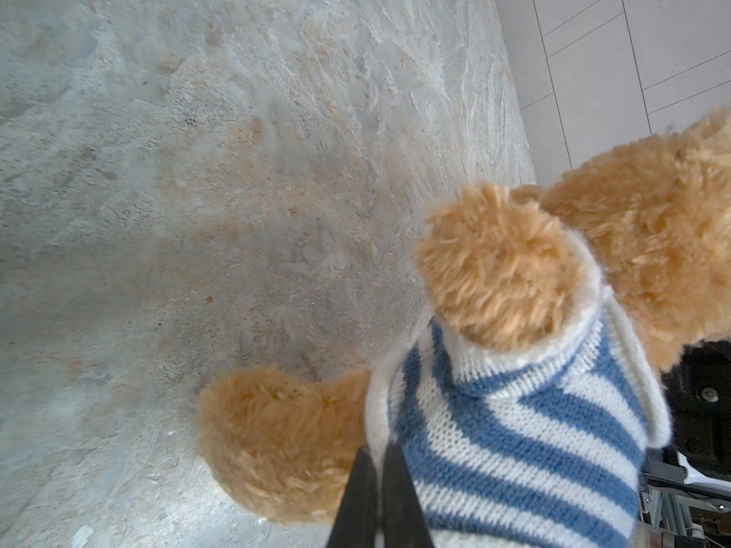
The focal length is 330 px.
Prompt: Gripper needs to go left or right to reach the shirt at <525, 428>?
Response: The lateral correction needed for the shirt at <525, 428> is to the right.

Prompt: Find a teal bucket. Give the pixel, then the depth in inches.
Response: This photo doesn't show any teal bucket.

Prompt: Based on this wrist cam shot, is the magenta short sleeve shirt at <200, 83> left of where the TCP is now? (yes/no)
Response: I can't tell, because I don't see any magenta short sleeve shirt.

